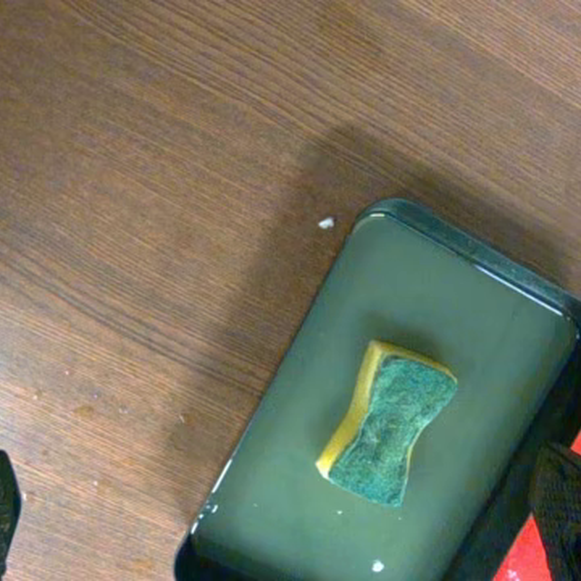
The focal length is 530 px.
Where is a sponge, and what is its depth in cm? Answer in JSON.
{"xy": [404, 392], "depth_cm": 32.4}
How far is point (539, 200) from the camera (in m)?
0.35
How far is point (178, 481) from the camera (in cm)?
34.9
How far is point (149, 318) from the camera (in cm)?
33.7
